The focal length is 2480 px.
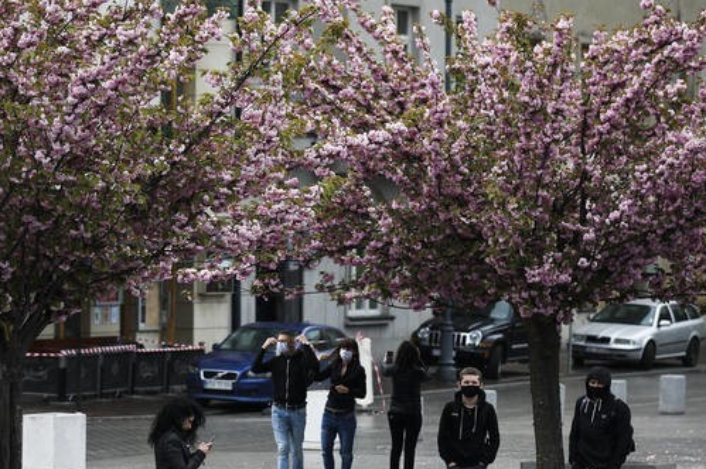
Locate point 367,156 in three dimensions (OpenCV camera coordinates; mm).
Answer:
(130, -725, 22951)

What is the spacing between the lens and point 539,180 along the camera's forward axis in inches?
889

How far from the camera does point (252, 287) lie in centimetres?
2290

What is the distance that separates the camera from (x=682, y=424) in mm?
38843

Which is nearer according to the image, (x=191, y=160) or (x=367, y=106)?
(x=191, y=160)

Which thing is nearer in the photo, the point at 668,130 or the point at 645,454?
the point at 668,130

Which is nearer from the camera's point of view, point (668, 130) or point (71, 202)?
point (71, 202)

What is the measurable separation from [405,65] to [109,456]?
10261 millimetres

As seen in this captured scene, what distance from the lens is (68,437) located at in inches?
1133

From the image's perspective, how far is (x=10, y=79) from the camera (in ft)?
55.8

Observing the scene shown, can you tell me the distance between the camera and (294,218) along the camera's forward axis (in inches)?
740

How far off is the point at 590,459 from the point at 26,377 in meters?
24.0

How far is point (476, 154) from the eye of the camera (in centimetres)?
2293

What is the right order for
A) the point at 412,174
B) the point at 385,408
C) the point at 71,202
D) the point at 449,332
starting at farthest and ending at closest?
the point at 449,332 → the point at 385,408 → the point at 412,174 → the point at 71,202

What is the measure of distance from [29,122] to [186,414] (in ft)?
7.48

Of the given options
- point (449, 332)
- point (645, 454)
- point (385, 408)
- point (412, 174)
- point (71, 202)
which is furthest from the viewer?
point (449, 332)

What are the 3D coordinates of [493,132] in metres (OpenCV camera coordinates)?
(1.29, -0.95, 23.04)

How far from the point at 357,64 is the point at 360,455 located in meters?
9.88

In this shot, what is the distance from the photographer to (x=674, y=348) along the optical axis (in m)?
57.0

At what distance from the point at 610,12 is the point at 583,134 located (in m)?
43.5

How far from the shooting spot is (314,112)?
2374cm

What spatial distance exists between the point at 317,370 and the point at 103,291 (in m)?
8.37

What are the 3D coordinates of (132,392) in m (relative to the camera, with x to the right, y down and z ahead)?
(-3.95, 2.82, 44.33)
